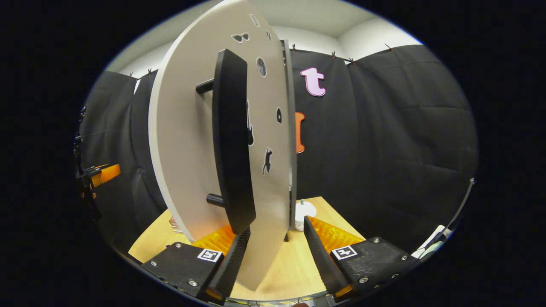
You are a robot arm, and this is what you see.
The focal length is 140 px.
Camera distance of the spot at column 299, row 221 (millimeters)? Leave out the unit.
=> 520
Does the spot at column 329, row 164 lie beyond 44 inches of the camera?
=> no
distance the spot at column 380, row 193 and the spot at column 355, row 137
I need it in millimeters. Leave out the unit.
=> 498
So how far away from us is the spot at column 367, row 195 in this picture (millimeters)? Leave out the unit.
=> 777
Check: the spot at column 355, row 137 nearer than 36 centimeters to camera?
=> no
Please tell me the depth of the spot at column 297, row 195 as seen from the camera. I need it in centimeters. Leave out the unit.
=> 87.6
